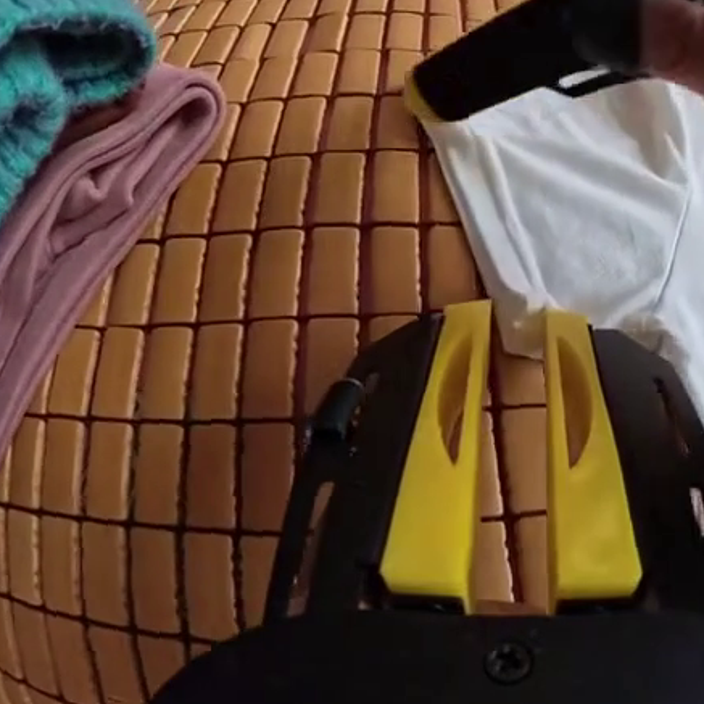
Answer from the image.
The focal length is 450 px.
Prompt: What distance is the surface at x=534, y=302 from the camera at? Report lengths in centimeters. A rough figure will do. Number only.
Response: 18

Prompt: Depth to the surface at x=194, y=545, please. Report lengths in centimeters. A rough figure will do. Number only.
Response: 18

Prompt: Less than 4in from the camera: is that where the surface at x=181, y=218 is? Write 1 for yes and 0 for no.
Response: 0

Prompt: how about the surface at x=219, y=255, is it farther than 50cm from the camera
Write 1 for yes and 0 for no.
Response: 0

